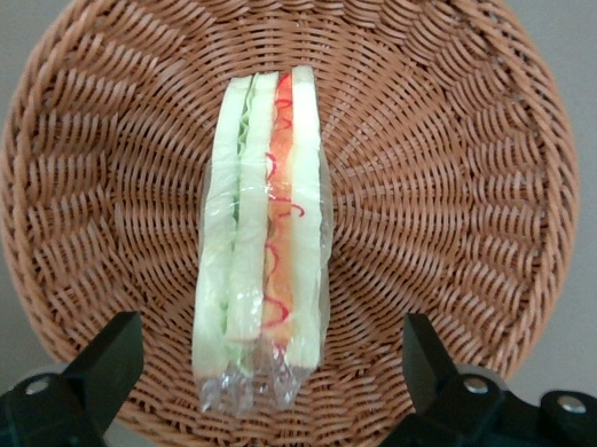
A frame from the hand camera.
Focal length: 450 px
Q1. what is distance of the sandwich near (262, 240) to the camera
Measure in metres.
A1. 0.176 meters.

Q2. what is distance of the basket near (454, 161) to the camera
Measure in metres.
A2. 0.262 meters.

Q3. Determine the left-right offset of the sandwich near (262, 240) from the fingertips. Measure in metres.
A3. Left: 0.006 meters.

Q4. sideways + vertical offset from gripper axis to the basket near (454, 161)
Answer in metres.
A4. Right: 0.098 meters, up: 0.045 meters.

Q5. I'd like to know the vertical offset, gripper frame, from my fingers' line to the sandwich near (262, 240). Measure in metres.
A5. Up: 0.025 meters.

